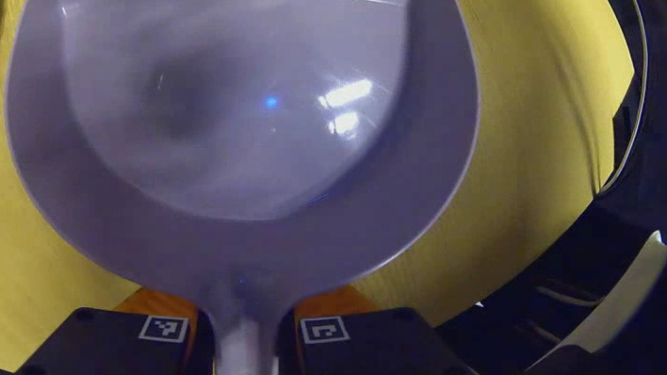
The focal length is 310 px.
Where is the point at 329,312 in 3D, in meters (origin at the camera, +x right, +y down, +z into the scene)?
(0.001, 0.047, 0.093)

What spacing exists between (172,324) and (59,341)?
0.035m

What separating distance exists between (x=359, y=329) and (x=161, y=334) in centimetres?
5.5

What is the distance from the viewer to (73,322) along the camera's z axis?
5.5 centimetres

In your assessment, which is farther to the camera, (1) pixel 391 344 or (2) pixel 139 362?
(1) pixel 391 344

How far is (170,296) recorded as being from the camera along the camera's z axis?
0.286ft

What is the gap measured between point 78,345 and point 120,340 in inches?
0.49

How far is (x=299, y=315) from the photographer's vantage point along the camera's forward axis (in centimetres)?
8.9

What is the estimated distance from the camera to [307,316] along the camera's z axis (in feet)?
0.295

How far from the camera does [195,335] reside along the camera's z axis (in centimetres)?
7.2

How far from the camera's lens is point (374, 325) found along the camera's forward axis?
8.1 centimetres

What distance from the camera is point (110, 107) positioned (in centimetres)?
10.1

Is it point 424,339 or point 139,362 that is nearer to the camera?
point 139,362

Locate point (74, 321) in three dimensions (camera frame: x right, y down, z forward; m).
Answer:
(-0.069, 0.050, 0.056)

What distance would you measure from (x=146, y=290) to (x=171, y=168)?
63 mm

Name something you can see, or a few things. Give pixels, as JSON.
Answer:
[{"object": "desktop", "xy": [518, 84]}, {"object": "dustpan", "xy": [240, 112]}]

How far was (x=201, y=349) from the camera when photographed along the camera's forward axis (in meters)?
0.071
